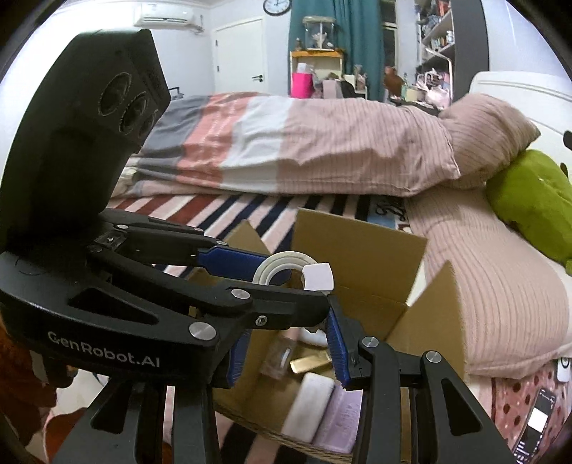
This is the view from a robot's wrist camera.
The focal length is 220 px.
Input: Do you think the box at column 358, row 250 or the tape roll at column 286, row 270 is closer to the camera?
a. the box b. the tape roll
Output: b.
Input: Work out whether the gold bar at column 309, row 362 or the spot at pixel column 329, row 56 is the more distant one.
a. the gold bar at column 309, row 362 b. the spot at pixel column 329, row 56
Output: b.
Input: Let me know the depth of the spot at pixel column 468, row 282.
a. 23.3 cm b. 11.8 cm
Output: a.
